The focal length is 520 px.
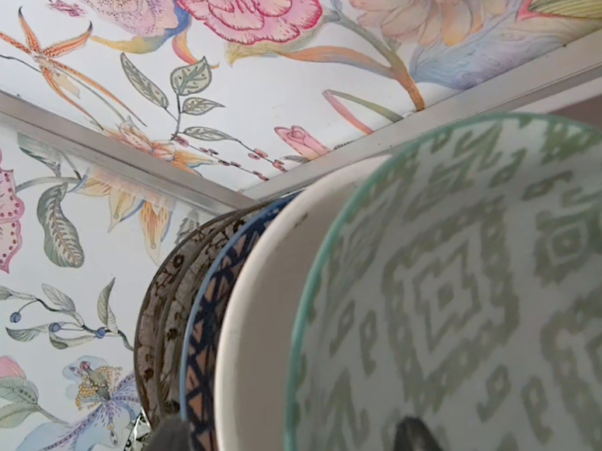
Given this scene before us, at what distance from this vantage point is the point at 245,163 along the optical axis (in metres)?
0.626

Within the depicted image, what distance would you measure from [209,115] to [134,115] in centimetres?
11.5

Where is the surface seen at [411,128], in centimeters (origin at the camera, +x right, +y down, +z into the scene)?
(8.4, -7.2, 39.7)

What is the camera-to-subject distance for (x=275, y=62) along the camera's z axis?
0.407 m

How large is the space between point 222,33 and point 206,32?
1.6cm

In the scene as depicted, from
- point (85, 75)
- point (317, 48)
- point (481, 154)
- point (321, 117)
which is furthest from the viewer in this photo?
point (85, 75)

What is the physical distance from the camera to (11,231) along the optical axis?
2.170ft

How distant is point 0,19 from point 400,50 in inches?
15.27

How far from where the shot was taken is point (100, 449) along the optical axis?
69.5 cm

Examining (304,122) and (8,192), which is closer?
(304,122)

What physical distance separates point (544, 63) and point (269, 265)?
0.236 meters

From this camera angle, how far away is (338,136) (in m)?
0.482

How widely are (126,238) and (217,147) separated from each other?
8.40 inches

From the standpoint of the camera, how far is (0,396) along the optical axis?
647 millimetres

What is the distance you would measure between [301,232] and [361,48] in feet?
0.812

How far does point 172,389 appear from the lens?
19.2 centimetres

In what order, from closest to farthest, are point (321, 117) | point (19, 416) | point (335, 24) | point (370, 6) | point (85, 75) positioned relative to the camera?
point (370, 6) < point (335, 24) < point (321, 117) < point (85, 75) < point (19, 416)

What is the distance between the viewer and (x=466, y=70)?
338mm

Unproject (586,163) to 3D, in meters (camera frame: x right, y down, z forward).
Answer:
(0.070, -0.015, 0.129)

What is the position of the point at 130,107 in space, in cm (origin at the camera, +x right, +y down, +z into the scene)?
(-19.5, -12.8, 57.8)

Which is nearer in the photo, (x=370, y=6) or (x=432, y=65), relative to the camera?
(x=370, y=6)

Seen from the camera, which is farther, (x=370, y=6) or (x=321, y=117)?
(x=321, y=117)

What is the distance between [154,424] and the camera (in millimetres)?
213
